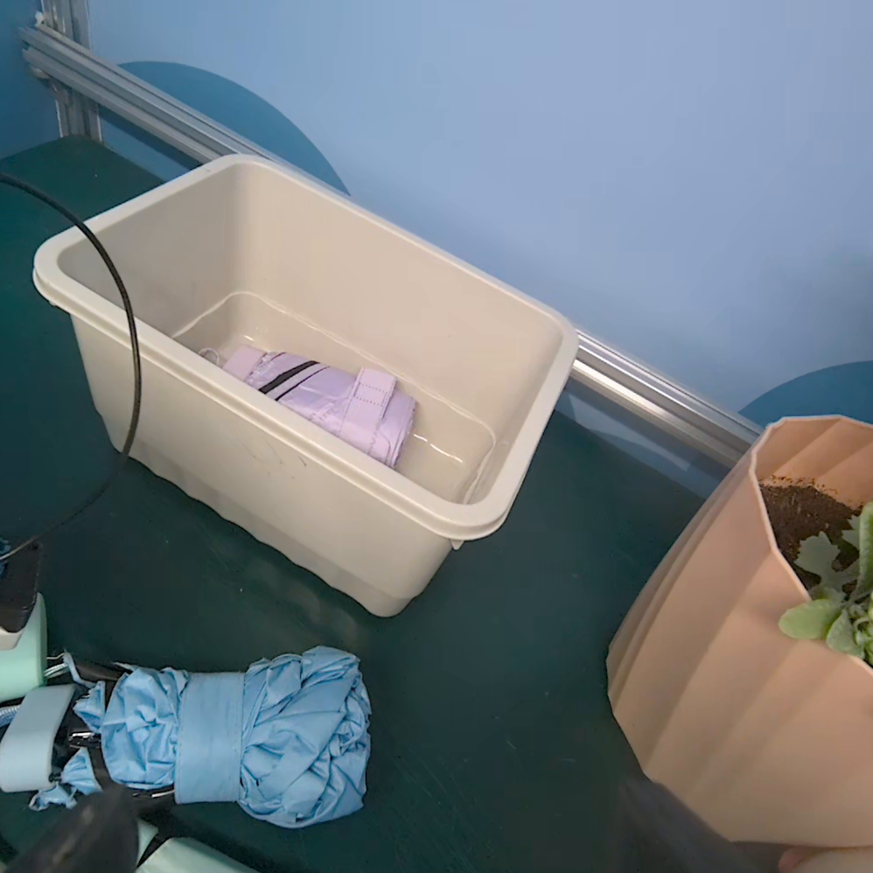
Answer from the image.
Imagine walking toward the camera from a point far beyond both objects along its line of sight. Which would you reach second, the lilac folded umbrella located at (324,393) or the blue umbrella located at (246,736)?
The blue umbrella.
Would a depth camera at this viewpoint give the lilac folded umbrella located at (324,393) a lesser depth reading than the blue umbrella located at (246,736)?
No.
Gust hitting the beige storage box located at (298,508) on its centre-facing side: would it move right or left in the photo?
Left.
